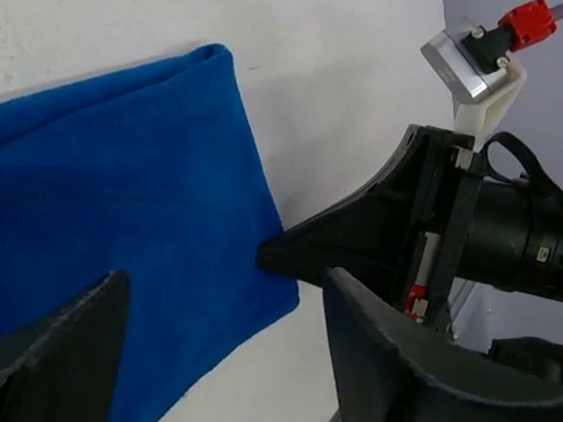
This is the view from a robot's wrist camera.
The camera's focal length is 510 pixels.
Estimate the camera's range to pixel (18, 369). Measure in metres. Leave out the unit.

0.077

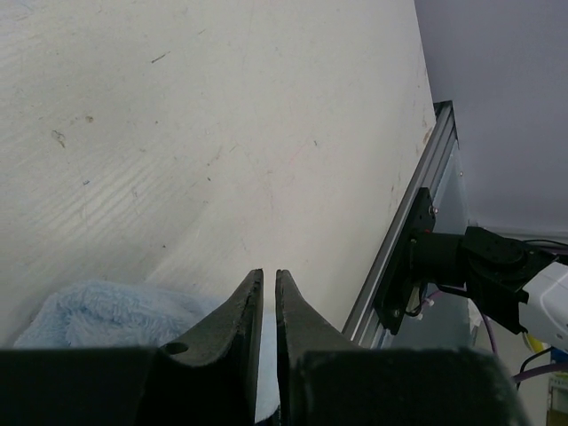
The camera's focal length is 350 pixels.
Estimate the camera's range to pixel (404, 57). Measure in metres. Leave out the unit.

0.422

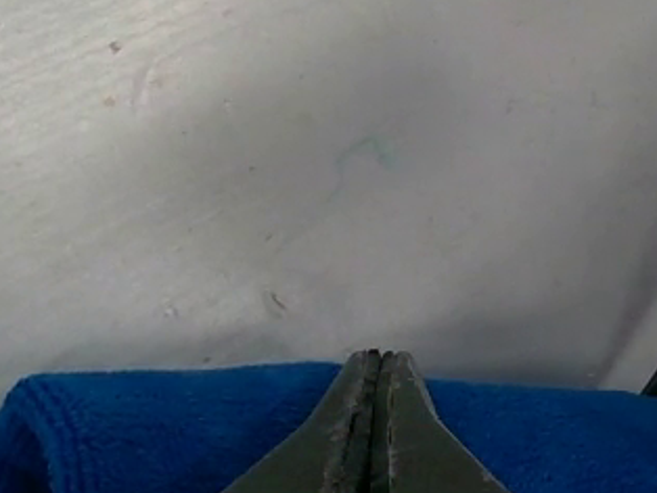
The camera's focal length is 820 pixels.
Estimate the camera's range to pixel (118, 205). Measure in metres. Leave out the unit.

0.153

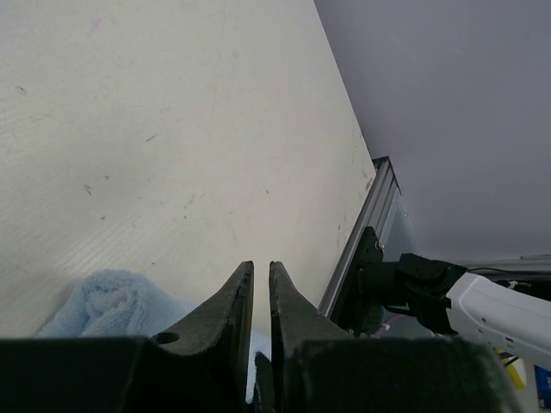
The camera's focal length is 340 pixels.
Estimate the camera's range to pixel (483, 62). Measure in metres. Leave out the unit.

0.527

